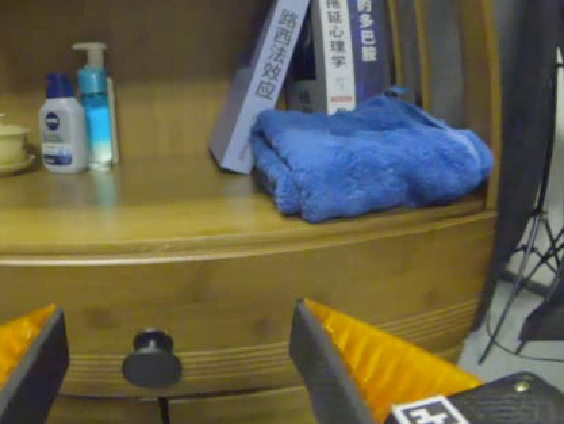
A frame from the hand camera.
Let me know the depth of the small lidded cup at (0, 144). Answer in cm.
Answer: Approximately 44.5 centimeters.
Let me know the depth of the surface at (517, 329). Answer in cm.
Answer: Approximately 117.8 centimeters.
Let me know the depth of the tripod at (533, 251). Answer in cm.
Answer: Approximately 120.5 centimeters.
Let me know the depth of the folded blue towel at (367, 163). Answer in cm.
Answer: Approximately 29.5 centimeters.
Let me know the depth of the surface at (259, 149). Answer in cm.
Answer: Approximately 38.8 centimeters.
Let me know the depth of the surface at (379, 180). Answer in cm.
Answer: Approximately 29.6 centimeters.
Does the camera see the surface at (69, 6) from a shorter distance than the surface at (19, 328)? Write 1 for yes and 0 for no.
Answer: 0
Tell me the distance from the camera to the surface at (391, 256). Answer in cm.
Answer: Approximately 30.6 centimeters.
